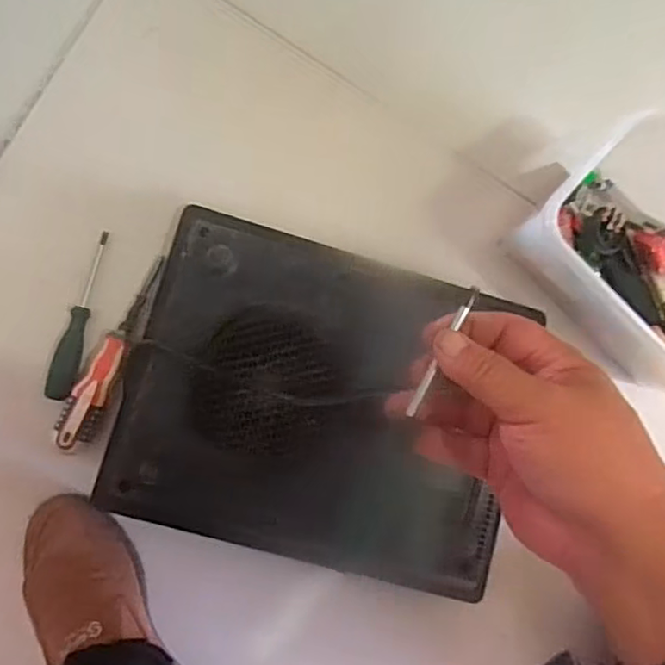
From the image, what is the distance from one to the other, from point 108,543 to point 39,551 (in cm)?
5.9

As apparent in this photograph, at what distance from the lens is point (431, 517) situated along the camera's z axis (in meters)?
0.540

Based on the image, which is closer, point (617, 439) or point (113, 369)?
point (617, 439)

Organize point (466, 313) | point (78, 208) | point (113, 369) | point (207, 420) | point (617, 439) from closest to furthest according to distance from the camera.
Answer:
1. point (617, 439)
2. point (466, 313)
3. point (207, 420)
4. point (113, 369)
5. point (78, 208)

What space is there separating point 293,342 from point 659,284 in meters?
0.331

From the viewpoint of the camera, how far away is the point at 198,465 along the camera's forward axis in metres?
0.511

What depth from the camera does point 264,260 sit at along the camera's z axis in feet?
1.788

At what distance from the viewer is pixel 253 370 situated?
0.515 meters

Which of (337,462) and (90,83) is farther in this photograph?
(90,83)

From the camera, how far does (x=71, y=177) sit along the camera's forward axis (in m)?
0.603

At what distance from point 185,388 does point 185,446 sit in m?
0.047

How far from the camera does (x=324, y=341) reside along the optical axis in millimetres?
532

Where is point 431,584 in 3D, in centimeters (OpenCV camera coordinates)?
(8.8, 22.3, 55.1)

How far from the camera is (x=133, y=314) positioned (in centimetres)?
56.9

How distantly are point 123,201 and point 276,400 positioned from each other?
0.943 feet

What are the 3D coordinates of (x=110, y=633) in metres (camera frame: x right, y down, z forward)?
(-0.178, 0.241, 0.499)

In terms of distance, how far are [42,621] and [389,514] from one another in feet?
1.022

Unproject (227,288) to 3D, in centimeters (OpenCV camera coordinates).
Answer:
(-8.9, -3.8, 53.3)

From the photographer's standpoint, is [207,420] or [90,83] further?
[90,83]

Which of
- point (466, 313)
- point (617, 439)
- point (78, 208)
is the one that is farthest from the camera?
point (78, 208)

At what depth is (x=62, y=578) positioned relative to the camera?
522 mm

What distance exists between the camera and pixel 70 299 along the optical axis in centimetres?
61.2

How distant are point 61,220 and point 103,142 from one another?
0.089 m
